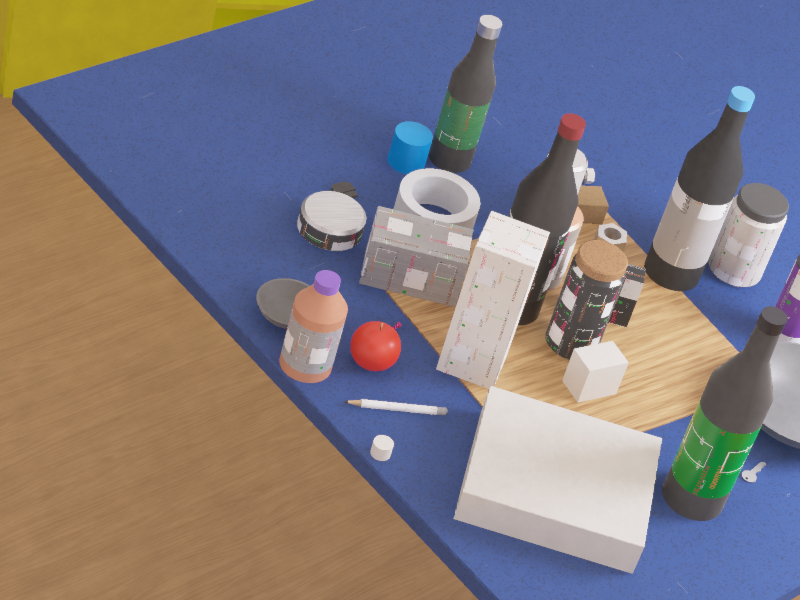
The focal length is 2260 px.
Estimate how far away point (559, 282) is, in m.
2.907
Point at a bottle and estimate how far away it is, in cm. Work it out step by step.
Location: (700, 200)
Edge pixels: (678, 176), (732, 198)
Size in pixels = sqrt((732 - 678)^2 + (198 - 176)^2) = 58 px
Actual size: about 7.3 cm
Depth = focal length * actual size / size in pixels = 2260 * 7.3 / 58 = 284.4 cm
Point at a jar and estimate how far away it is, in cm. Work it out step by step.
Location: (587, 297)
Edge pixels: (565, 358), (608, 242)
Size in pixels = sqrt((608 - 565)^2 + (358 - 242)^2) = 124 px
Actual size: about 15.9 cm
Depth = focal length * actual size / size in pixels = 2260 * 15.9 / 124 = 289.8 cm
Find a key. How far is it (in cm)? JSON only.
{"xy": [751, 474], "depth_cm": 273.7}
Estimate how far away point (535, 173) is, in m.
2.723
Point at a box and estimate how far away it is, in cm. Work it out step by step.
Location: (492, 299)
Edge pixels: (461, 290), (521, 311)
Size in pixels = sqrt((521 - 461)^2 + (311 - 290)^2) = 64 px
Actual size: about 7.5 cm
Depth = focal length * actual size / size in pixels = 2260 * 7.5 / 64 = 264.8 cm
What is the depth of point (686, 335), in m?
2.902
